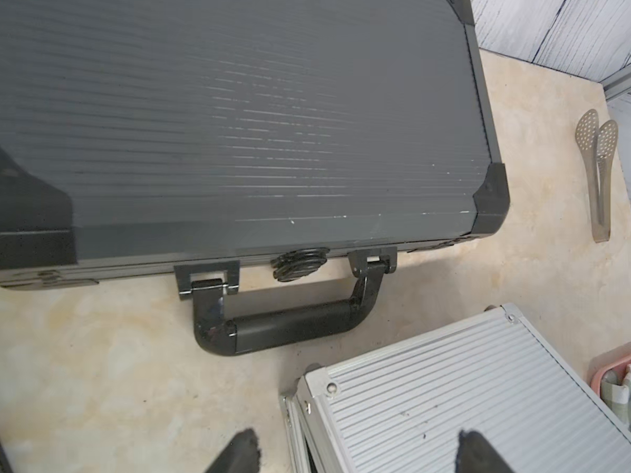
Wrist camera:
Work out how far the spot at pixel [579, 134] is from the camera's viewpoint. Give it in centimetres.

49.9 centimetres

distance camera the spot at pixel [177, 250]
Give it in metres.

0.172 metres

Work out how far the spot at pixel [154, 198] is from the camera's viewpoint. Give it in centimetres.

16.6 centimetres

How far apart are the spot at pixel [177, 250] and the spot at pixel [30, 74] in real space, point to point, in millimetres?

88 millimetres

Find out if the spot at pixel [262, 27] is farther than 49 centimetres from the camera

No

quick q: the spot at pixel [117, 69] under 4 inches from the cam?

No

